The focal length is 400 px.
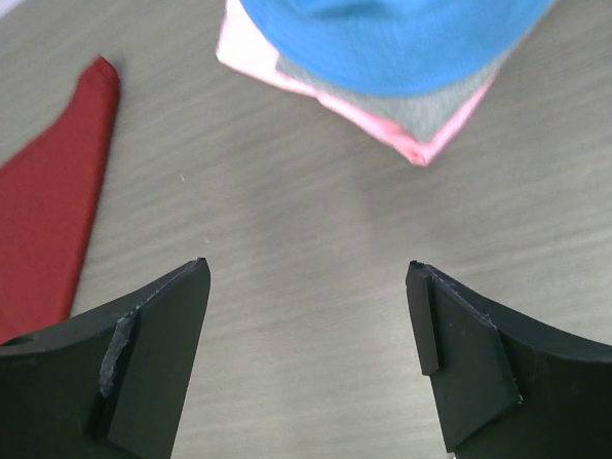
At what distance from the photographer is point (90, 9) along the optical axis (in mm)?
416

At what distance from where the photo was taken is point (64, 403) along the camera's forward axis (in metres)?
0.067

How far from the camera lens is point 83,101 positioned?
0.411 metres

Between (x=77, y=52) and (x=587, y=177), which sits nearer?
(x=587, y=177)

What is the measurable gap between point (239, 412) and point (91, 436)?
32.4 cm

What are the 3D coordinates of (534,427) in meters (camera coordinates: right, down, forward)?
(0.039, 0.034, 0.067)

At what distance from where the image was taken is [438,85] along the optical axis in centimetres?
26.4

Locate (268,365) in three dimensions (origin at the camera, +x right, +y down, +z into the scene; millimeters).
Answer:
(-33, 120, 358)

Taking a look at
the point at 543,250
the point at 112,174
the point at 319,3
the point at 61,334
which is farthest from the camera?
the point at 112,174

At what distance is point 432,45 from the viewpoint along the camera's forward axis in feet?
0.814

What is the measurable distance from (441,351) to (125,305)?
86 millimetres

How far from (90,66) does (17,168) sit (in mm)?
168

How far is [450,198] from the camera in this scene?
0.294m

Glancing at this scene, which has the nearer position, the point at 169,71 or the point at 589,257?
the point at 589,257

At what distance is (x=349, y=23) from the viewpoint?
0.264 meters

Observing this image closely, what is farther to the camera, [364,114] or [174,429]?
[364,114]

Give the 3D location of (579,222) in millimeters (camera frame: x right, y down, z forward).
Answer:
(184, -5, 264)

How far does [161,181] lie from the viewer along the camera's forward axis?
0.392 metres

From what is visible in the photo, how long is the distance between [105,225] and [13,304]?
0.575 feet

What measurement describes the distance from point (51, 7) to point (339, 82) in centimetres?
36.2

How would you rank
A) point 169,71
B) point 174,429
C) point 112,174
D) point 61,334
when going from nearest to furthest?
point 61,334, point 174,429, point 169,71, point 112,174

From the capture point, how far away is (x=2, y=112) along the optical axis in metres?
0.475

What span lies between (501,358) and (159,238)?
36.7cm
